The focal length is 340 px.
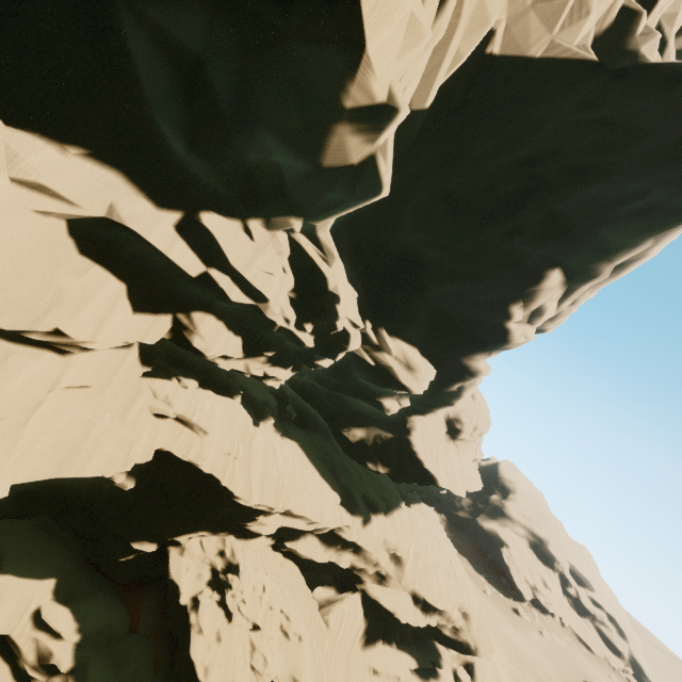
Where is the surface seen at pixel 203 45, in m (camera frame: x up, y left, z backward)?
(4.48, 2.09, -5.16)

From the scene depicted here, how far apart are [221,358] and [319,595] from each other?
20281mm

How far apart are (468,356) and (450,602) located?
66.7 feet

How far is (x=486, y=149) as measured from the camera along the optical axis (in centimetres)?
1680

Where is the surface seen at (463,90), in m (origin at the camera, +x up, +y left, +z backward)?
(10.07, -4.89, -13.68)

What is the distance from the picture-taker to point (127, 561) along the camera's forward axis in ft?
50.0

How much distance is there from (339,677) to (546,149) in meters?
32.1

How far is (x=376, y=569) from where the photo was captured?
25578 millimetres

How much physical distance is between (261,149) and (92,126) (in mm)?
3188

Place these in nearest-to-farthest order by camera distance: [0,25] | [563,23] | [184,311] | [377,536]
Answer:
[0,25] < [184,311] < [563,23] < [377,536]

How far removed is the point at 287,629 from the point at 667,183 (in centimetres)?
2864

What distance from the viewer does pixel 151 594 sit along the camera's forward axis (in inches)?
624

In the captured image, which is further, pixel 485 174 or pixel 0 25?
pixel 485 174

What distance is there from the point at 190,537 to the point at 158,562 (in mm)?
1944

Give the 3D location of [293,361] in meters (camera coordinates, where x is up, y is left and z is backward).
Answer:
(-1.07, 2.45, -17.61)

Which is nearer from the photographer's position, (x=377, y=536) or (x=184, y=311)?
(x=184, y=311)

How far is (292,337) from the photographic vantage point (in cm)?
1477

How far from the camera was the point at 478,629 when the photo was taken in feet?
95.5

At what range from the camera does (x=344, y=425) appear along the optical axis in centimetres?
2767

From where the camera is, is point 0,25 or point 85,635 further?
point 85,635

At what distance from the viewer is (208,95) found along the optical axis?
5785 millimetres

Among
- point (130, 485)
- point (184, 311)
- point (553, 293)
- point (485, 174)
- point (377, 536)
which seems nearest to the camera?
point (184, 311)

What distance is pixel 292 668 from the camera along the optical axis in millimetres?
14453
